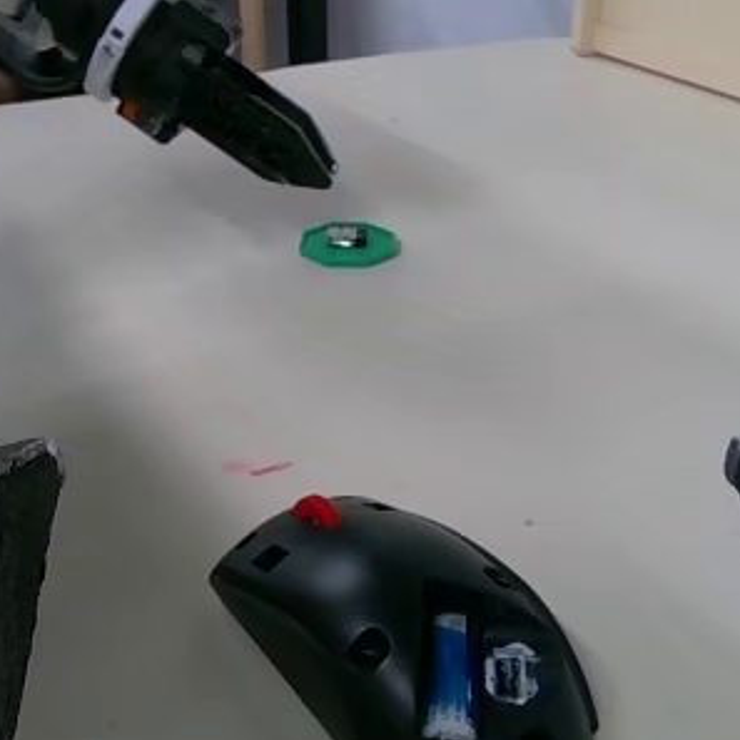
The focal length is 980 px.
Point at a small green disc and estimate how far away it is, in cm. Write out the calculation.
Pixel: (342, 242)
Endpoints: (302, 245), (399, 245)
Apparent size = 399 - 302 = 97 px
Actual size ~ 4.6 cm
Depth = focal length * actual size / apparent size = 980 * 4.6 / 97 = 46.5 cm
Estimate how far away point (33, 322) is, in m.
0.407
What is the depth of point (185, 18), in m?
0.417
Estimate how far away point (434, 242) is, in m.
0.472
